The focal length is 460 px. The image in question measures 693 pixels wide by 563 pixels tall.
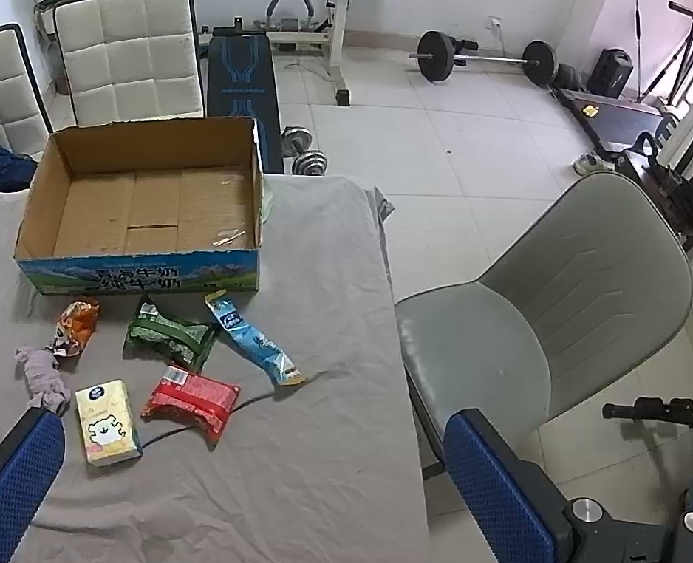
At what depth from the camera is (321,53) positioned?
223.0 centimetres

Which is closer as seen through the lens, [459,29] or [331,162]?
[331,162]

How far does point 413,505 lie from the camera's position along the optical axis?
1.636ft

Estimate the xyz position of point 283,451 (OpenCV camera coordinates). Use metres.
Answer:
(-0.069, 0.199, 0.510)

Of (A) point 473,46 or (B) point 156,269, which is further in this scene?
(A) point 473,46

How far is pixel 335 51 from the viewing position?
204.5 cm

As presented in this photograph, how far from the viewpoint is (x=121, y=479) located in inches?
17.53

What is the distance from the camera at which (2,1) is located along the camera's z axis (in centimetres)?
113.2

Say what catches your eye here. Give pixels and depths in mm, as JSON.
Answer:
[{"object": "grey chair", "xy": [552, 311], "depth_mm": 952}]

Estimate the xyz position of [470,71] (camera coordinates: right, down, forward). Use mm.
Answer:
(777, -1211, 2435)

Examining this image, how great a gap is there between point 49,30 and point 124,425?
78.17 inches

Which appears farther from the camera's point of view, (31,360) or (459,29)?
(459,29)

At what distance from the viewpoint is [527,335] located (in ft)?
3.25

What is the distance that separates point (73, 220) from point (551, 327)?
0.97 m

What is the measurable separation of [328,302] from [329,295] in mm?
11

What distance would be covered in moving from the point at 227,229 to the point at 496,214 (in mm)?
1407

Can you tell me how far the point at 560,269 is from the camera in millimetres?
913

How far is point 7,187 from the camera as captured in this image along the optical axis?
91.9 cm
